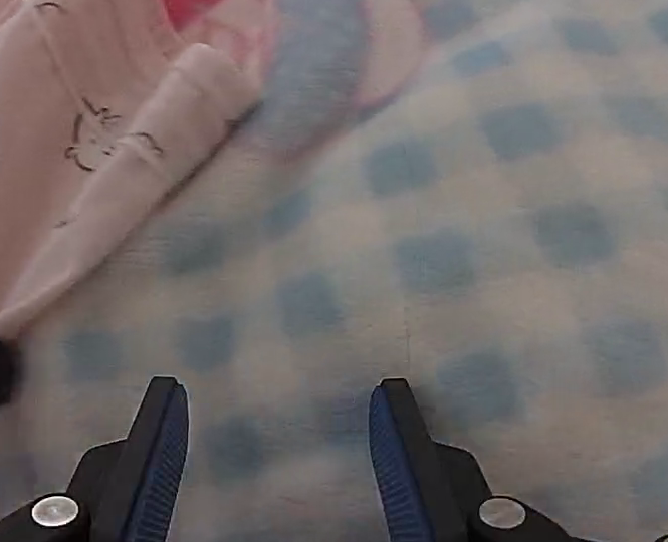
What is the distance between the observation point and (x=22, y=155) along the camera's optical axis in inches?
6.90

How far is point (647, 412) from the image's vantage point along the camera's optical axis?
0.364 feet

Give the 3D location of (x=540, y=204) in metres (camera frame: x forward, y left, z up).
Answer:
(0.133, -0.046, 0.014)

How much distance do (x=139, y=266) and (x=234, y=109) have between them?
52mm

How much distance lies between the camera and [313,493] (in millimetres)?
125

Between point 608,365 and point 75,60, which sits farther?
point 75,60

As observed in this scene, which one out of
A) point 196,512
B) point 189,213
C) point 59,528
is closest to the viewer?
point 59,528

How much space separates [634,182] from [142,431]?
0.375 feet

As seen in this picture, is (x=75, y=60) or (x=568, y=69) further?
(x=75, y=60)

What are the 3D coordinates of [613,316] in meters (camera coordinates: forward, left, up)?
(0.119, -0.058, -0.010)

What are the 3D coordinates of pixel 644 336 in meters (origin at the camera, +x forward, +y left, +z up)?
(0.116, -0.064, -0.014)

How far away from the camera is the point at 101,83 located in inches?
7.32

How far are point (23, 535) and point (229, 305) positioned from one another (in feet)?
0.28

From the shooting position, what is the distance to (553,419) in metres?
0.12

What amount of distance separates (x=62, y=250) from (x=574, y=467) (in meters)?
0.14

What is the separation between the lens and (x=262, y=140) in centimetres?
16.6

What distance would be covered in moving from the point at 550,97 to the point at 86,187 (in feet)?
0.43

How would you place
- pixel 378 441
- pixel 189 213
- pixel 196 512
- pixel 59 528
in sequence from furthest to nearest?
1. pixel 189 213
2. pixel 196 512
3. pixel 378 441
4. pixel 59 528

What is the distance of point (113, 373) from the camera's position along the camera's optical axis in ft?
0.48

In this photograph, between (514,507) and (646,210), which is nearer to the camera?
(514,507)

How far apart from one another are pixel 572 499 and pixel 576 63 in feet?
0.34

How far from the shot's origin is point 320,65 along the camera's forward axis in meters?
0.17

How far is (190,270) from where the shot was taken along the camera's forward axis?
0.15 metres
